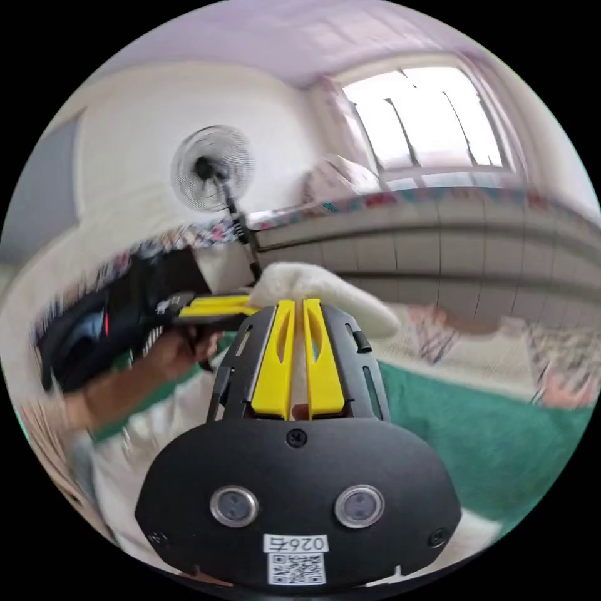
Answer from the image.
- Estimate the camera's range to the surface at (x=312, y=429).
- About 1.9 inches.
